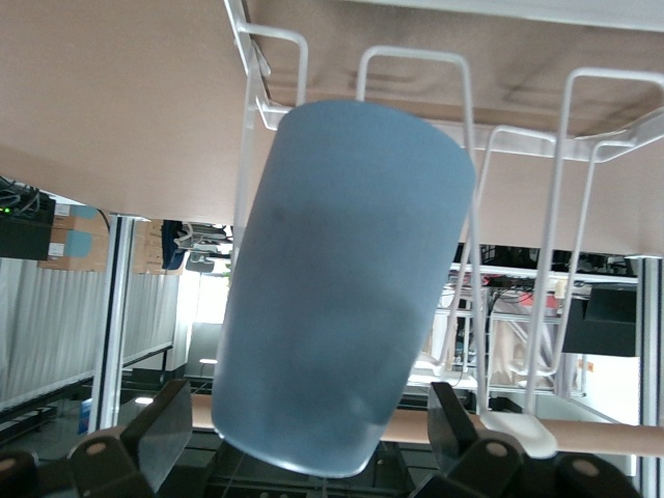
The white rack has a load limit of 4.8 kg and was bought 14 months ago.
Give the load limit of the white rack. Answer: 4.8 kg
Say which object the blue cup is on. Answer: the white rack
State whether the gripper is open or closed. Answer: open
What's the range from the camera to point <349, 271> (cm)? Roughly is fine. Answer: I'd estimate 12 cm.
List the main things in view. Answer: blue cup, white rack, tan tabletop, cardboard boxes, black gripper fingers
